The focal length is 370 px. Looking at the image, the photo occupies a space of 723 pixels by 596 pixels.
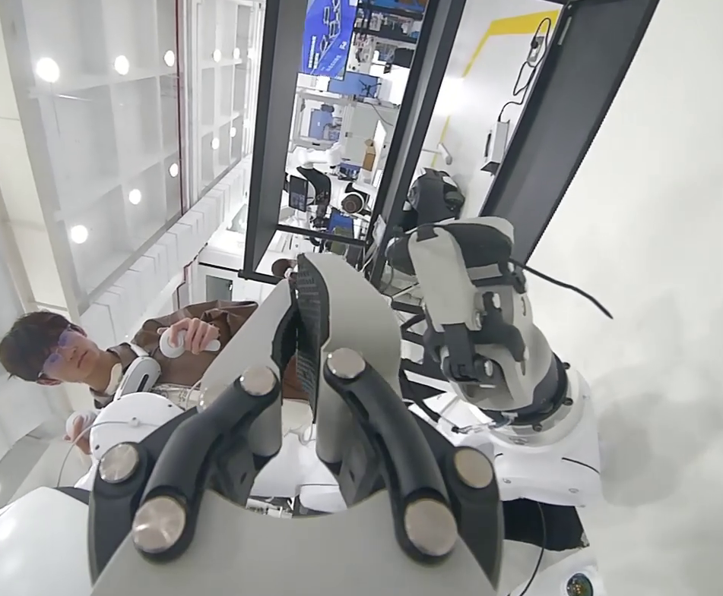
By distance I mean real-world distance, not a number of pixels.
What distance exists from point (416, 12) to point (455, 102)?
652 millimetres

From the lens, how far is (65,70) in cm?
253.3

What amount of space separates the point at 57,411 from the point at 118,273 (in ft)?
4.733

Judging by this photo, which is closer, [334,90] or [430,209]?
[430,209]

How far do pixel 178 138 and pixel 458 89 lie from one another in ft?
11.849

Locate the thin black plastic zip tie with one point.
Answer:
(562, 285)

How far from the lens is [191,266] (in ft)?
14.667

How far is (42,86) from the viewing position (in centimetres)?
236.2

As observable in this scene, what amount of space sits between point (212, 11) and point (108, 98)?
1858 millimetres

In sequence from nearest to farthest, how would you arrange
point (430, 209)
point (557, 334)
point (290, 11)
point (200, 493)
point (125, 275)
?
1. point (200, 493)
2. point (557, 334)
3. point (290, 11)
4. point (430, 209)
5. point (125, 275)

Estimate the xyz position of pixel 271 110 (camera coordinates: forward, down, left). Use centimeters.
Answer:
(69.3, -37.9, 17.9)

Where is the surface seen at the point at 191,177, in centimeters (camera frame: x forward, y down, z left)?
(443.8, -154.9, 220.8)

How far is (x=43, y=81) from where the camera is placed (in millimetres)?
2361

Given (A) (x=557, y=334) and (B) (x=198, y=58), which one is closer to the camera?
(A) (x=557, y=334)

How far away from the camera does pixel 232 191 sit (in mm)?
4957

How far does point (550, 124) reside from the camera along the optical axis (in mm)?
770

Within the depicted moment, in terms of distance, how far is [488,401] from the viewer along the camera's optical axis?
0.287m

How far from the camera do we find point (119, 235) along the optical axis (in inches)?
147.94
